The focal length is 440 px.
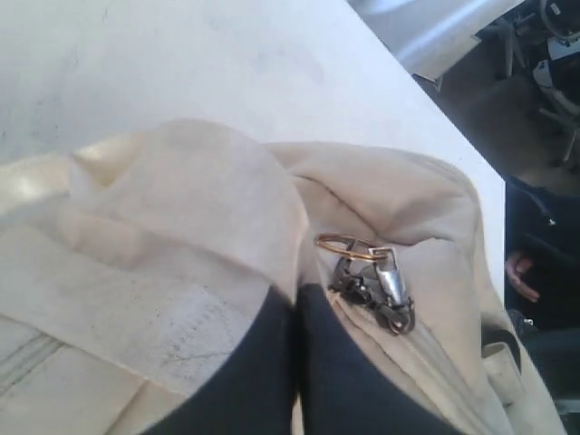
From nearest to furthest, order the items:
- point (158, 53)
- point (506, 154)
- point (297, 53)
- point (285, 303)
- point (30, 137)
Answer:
point (285, 303)
point (30, 137)
point (158, 53)
point (297, 53)
point (506, 154)

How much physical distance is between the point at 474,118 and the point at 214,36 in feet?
8.053

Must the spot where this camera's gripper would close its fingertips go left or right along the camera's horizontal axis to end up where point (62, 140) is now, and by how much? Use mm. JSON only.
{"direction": "left", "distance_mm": 139}

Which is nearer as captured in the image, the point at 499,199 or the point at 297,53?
the point at 297,53

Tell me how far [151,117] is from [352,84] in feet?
0.859

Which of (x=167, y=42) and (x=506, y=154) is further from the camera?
(x=506, y=154)

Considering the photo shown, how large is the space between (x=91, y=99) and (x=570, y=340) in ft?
1.668

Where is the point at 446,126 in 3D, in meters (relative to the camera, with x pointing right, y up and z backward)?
(0.212, 0.096, -0.604)

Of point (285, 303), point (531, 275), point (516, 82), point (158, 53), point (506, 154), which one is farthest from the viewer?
point (516, 82)

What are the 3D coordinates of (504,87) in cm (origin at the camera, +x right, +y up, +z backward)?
(146.3, 74.6, -305.5)

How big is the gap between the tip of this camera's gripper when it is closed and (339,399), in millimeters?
52

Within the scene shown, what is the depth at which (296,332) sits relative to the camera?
0.094 m

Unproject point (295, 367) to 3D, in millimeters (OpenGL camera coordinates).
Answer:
(2, -36, -96)

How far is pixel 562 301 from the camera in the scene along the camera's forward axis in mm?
903

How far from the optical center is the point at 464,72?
2739mm

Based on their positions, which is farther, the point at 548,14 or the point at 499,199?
the point at 548,14

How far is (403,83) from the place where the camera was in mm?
577

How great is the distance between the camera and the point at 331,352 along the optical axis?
8.3 centimetres

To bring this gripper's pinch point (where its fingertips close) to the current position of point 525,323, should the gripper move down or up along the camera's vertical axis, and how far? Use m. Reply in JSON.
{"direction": "down", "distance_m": 0.111}

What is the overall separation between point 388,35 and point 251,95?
1623 millimetres

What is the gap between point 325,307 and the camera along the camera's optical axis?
0.329ft

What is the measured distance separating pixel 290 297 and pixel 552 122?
374.7cm

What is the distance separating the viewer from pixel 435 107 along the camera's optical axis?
1.984 feet

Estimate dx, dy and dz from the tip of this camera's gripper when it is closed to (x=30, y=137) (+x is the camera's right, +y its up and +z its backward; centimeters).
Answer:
(-15.3, 6.7, -14.4)

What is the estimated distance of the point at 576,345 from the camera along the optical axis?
0.464 metres

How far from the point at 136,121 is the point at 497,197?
50.4 centimetres

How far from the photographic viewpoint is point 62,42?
299 mm
